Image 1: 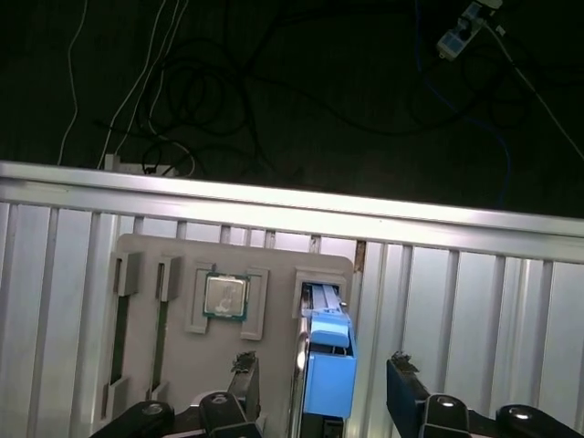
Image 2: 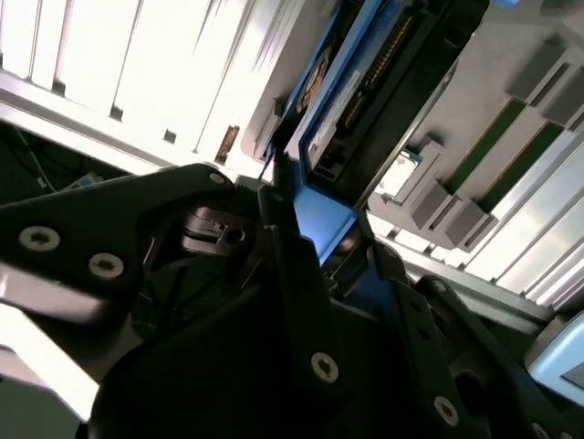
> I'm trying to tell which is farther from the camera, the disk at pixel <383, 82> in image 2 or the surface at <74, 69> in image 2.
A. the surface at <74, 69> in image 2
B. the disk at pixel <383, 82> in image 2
A
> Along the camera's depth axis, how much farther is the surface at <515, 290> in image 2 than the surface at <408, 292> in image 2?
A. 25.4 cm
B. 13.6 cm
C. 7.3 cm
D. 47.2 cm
A
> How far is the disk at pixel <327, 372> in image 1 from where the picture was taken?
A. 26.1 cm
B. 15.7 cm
B
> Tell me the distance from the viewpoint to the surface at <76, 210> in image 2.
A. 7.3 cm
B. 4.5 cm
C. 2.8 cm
A
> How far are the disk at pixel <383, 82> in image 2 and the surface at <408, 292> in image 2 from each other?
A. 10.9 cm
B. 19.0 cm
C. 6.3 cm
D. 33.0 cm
C
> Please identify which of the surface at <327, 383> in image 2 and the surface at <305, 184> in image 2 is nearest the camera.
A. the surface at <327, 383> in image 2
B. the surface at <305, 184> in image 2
A
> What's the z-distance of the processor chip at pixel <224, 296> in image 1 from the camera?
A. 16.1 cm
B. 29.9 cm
B
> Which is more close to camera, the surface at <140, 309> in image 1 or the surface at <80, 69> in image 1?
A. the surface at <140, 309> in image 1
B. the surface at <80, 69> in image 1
A
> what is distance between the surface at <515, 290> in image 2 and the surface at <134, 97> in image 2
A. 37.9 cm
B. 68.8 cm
A
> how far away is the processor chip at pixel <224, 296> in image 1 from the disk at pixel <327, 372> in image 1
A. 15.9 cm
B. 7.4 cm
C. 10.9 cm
A
